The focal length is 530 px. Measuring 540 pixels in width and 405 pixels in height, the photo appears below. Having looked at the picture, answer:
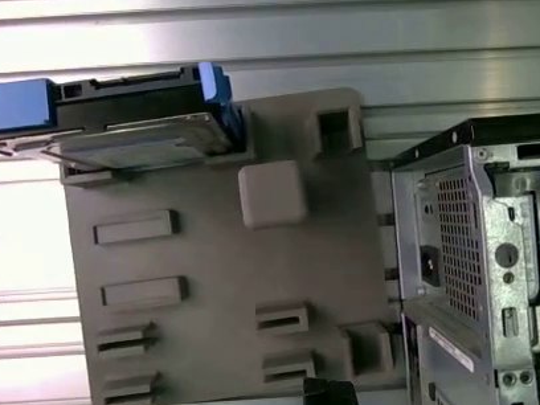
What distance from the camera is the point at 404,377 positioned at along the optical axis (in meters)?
0.374

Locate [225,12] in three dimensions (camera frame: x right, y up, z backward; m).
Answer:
(-0.032, 0.140, -0.386)

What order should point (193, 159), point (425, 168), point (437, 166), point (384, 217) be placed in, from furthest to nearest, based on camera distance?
point (384, 217) > point (193, 159) > point (425, 168) > point (437, 166)

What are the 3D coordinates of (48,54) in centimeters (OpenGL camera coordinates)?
(-16.2, 10.8, -39.0)

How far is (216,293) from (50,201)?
0.452 ft

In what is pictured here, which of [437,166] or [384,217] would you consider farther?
[384,217]

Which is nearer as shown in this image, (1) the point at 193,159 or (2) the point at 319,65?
(1) the point at 193,159

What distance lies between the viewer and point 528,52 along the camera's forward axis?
378 mm

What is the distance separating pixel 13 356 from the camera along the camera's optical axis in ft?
1.265

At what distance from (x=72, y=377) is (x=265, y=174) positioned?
0.805 feet

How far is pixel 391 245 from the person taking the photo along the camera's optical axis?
14.84 inches

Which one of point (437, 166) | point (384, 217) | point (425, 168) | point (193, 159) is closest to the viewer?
point (437, 166)

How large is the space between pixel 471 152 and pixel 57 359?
0.321m

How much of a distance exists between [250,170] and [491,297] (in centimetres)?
11.6

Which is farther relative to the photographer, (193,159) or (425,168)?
(193,159)

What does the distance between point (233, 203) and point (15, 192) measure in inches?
6.31

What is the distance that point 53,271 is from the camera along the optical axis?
38.6 centimetres

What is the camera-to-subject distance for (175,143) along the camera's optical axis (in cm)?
28.3

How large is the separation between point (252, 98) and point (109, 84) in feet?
0.538

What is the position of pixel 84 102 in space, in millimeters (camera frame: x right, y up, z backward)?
(-81, 44, -232)

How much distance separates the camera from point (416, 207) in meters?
0.363

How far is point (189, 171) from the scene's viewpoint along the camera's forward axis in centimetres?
37.6

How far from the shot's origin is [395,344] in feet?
1.219
